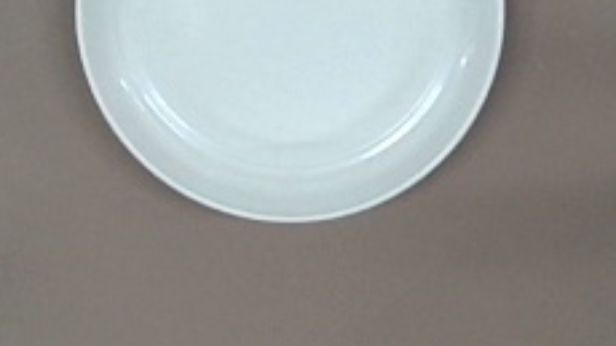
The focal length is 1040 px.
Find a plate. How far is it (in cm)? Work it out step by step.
Location: (290, 6)
Edges: (76, 10), (502, 10)
Size in pixels = 502 - 76 = 426 px
Physical size ≈ 19.8 cm
Distance from the camera = focal length * physical size / size in pixels = 1040 * 19.8 / 426 = 48.3 cm
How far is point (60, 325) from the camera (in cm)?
54.9
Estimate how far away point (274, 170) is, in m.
0.515
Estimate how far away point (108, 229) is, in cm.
53.4
